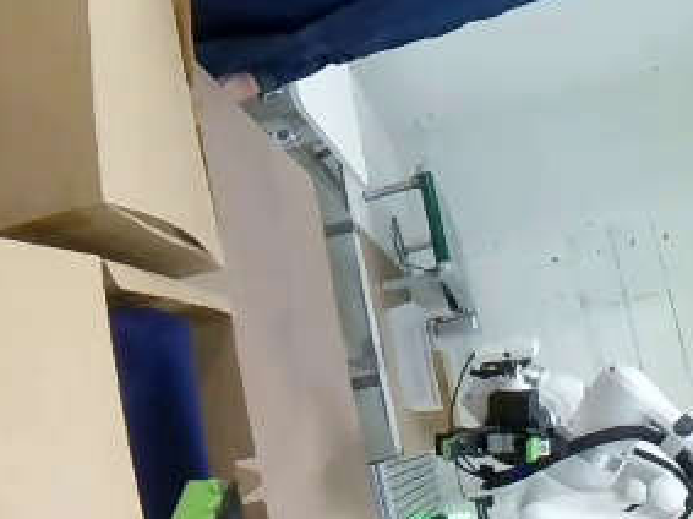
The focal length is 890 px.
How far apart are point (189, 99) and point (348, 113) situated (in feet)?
4.271

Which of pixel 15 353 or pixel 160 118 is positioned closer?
pixel 15 353

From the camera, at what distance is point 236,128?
983 millimetres

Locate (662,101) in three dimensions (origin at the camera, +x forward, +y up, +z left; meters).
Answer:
(3.614, 0.684, -1.348)

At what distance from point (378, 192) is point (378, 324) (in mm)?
356

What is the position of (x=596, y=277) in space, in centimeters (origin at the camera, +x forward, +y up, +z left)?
(353.4, -7.7, -101.6)

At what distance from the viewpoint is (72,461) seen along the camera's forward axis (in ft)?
1.150

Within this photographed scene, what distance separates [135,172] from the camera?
1.487 feet

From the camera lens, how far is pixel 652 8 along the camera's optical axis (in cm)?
318.9

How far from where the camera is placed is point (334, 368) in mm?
1182

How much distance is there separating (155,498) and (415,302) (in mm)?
2212

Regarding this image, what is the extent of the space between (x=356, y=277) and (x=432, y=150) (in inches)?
70.29

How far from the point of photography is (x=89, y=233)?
46.2 centimetres

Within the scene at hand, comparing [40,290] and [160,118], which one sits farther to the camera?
[160,118]

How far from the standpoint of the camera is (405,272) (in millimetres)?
2551

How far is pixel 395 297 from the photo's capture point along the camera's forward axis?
2415 mm

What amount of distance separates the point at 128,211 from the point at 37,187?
4.9 cm

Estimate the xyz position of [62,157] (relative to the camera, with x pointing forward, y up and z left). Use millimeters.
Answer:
(422, 49, 141)

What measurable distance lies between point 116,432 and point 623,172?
3476 millimetres

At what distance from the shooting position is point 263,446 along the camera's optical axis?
32.78 inches
